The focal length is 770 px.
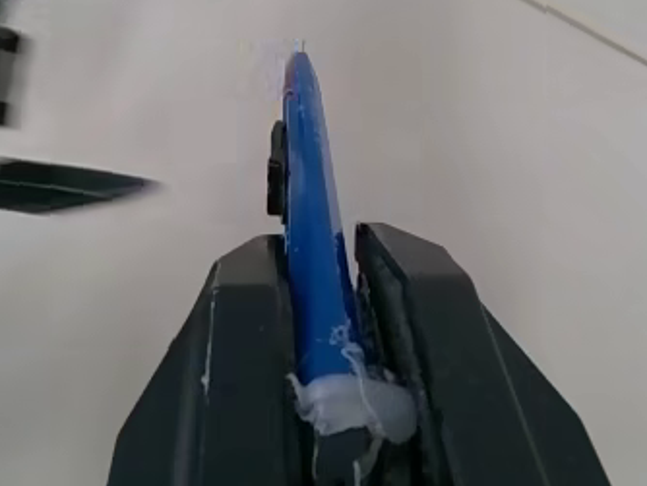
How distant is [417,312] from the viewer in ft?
0.24

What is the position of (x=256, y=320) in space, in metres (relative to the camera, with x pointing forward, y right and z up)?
(0.070, -0.006, -0.007)

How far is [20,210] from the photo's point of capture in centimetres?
24.4

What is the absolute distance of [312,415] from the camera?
0.06 metres

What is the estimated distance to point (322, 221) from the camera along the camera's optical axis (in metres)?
0.09

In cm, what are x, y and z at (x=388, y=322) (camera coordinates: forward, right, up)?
(7.5, 0.6, -0.8)

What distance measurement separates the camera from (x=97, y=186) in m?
0.25

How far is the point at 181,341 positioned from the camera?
70 millimetres

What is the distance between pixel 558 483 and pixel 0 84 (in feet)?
0.76

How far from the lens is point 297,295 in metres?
0.08

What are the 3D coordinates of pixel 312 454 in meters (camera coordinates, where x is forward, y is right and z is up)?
(0.063, -0.001, -0.017)

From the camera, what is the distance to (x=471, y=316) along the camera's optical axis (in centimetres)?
7.3

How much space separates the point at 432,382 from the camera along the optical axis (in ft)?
0.21
